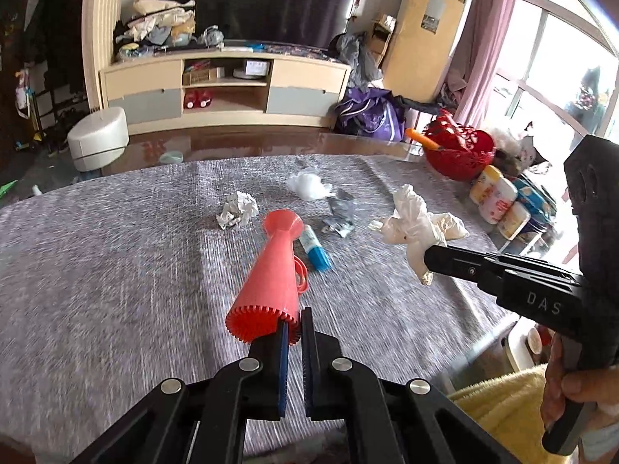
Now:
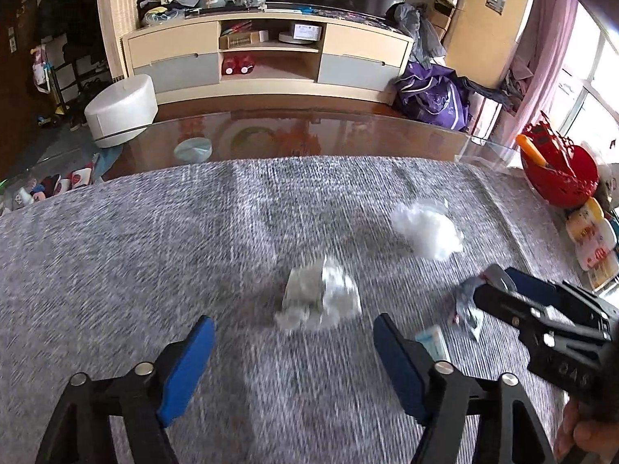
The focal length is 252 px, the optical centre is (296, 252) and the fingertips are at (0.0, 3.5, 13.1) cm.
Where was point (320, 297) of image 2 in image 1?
[238, 208]
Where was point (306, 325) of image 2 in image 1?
[232, 221]
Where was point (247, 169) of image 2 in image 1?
[205, 165]
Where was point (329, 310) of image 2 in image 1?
[243, 213]
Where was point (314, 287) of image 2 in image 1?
[235, 206]
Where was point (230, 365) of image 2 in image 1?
[193, 245]
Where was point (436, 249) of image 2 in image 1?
[310, 193]
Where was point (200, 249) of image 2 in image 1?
[179, 200]
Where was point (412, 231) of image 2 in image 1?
[297, 187]
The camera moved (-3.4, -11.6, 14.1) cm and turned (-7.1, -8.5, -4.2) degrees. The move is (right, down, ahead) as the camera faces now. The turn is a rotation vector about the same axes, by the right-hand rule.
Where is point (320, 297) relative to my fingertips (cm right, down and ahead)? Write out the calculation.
Same point in image 1: (238, 208)
Lens distortion: small
With the camera's turn undone = (238, 208) rotated by (7.1, 8.5, 4.2) degrees = (280, 173)
Parallax in y = 173 - 297 = -124 px
Pixels from centre = 173 - 252 = -79 px
Depth = (focal length · move down - pixels from centre · move ahead) / parallax = (252 · (-11.6) - (-79) · 14.1) / (-124) = (-2923.2 - (-1113.9)) / (-124) = -1809.3 / (-124) = 14.6 cm
Right of the camera = (x - centre x) · depth / focal length = (320 - 296) · 14.6 / 252 = 1.4 cm
Down from the camera = (y - centre y) · depth / focal length = (297 - 252) · 14.6 / 252 = 2.6 cm
Offset = (right, down, depth) - fingertips = (1.4, 2.6, 14.6) - (0.0, 3.5, 13.1) = (1.4, -0.9, 1.5) cm
Is that point where the fingertips would close? no
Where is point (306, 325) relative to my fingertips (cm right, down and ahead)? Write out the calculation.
Same point in image 1: (232, 221)
Lens distortion: small
With the camera's turn undone = (232, 221) rotated by (7.1, 8.5, 4.2) degrees = (273, 187)
Parallax in y = 187 - 325 = -138 px
Pixels from centre = 187 - 252 = -65 px
Depth = (focal length · move down - pixels from centre · move ahead) / parallax = (252 · (-11.6) - (-65) · 14.1) / (-138) = (-2923.2 - (-916.5)) / (-138) = -2006.7 / (-138) = 14.5 cm
Right of the camera ≈ 0.6 cm
Down from the camera ≈ 4.4 cm
Offset = (right, down, depth) - fingertips = (0.6, 4.4, 14.5) - (0.0, 3.5, 13.1) = (0.6, 0.9, 1.4) cm
Is that point where the fingertips would close? maybe
